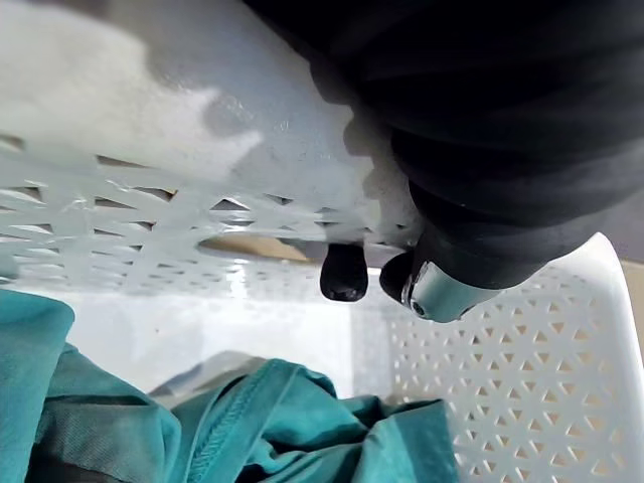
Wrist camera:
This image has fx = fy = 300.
The image puts the point at (455, 345) at a depth of 21 cm.
In the comparison between the point at (522, 178) and the point at (608, 321), the closer to the camera is the point at (522, 178).
Seen from the camera, the point at (426, 311) lies further off than the point at (515, 252) by about 4 cm.
The scene depth at the point at (333, 371) is 23 cm.
The camera sees the point at (237, 202) at a depth of 8 cm.
